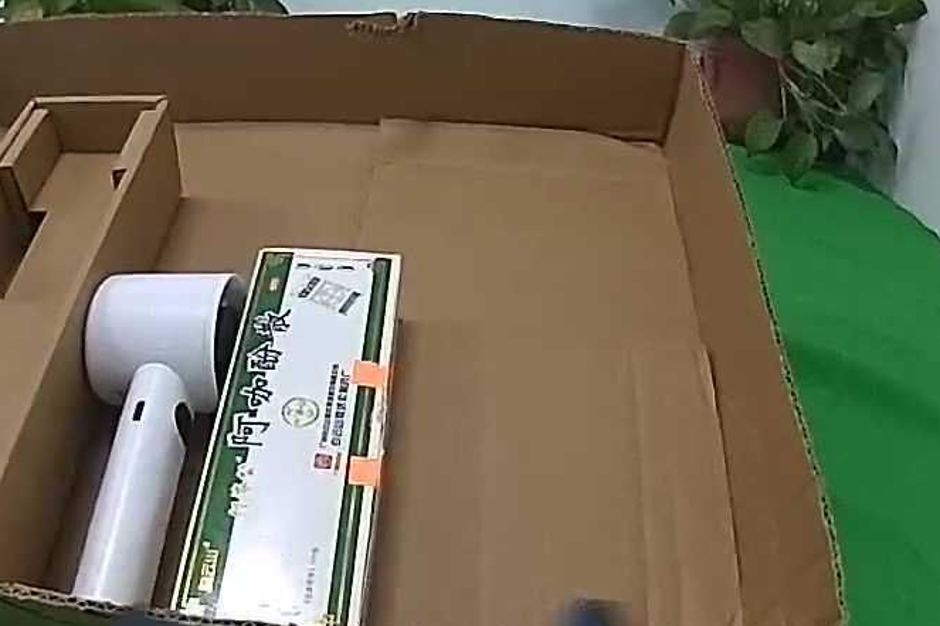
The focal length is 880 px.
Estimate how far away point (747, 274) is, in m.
0.33
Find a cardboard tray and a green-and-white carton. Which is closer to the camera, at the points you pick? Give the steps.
Cardboard tray: at (591, 397), depth ≈ 36.8 cm
Green-and-white carton: at (285, 506), depth ≈ 29.7 cm
Comparison: 29.7 < 36.8
Closer: green-and-white carton
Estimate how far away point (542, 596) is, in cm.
30.9
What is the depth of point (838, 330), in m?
0.55
